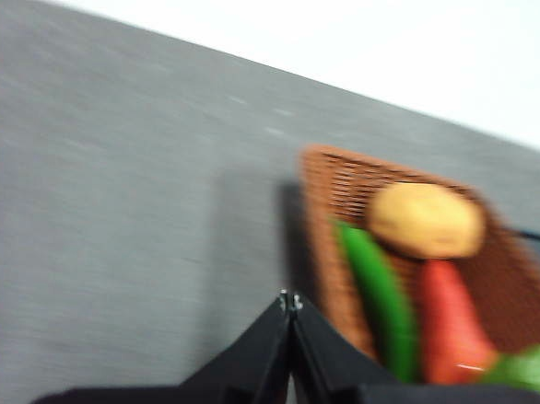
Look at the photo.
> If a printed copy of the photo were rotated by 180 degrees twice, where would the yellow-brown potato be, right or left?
Right
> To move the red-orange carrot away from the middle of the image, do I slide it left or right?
Right
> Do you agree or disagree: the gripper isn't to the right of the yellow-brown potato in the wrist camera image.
Agree
